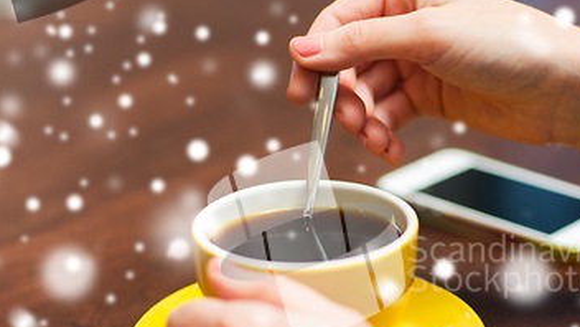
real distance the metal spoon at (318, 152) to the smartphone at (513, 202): 11.8 cm
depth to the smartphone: 55.3 cm
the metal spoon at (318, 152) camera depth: 47.5 cm
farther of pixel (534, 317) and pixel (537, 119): Pixel (537, 119)
